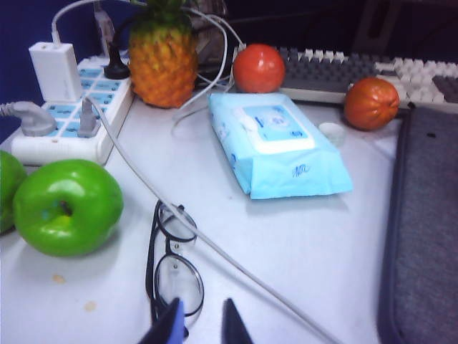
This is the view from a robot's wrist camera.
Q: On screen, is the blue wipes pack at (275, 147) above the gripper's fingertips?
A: yes
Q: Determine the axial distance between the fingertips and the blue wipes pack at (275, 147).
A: 10.7 in
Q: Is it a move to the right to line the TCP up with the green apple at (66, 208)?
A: no
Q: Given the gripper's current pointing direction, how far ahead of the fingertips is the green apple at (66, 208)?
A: 5.9 in
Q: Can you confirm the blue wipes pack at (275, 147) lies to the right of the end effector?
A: yes
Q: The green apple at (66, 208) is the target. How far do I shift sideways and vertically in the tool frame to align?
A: left by 5.0 in / down by 2.9 in
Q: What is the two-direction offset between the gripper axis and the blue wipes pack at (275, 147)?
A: right by 2.1 in / down by 2.9 in
